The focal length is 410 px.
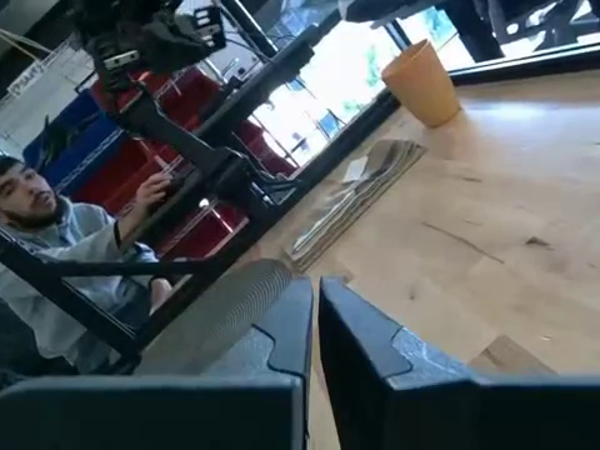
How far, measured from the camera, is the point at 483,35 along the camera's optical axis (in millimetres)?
1191

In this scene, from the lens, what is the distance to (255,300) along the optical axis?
0.57 m

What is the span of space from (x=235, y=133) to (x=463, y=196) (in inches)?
29.63

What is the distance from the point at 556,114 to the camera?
1.345 feet

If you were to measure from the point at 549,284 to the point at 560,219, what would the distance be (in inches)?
2.49

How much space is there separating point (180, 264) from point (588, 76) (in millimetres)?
672

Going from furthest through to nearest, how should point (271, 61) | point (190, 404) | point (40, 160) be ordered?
point (40, 160) → point (271, 61) → point (190, 404)

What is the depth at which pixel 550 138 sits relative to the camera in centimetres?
38.8

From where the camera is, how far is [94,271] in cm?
72.6

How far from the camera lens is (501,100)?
506 mm

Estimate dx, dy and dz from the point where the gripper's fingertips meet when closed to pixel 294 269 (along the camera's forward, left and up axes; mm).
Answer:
(447, 13, -42)

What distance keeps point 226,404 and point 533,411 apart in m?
0.03

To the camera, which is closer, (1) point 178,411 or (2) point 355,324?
(1) point 178,411

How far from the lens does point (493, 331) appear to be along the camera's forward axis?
0.908ft

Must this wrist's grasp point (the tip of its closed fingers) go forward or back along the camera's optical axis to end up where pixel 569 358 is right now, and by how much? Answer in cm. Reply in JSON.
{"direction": "forward", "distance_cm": 12.2}

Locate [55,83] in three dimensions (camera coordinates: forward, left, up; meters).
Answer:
(2.524, 1.579, 0.917)

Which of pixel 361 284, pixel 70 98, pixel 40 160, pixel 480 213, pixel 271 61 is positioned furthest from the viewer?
pixel 70 98

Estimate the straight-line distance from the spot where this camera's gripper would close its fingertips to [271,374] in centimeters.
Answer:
5.3

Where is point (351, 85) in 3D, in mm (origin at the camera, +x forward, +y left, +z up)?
(3522, -444, 1204)

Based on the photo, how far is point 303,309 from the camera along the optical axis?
0.08 m

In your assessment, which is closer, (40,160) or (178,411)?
(178,411)

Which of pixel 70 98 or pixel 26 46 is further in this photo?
pixel 26 46

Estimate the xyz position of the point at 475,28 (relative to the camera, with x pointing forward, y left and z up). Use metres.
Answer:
(1.183, -0.504, 0.566)

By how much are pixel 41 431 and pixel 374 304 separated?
0.37 metres

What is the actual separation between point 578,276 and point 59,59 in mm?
3013

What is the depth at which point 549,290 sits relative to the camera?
0.890 feet

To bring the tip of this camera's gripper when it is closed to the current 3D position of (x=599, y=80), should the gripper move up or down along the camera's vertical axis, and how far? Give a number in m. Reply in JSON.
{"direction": "up", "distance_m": 0.158}
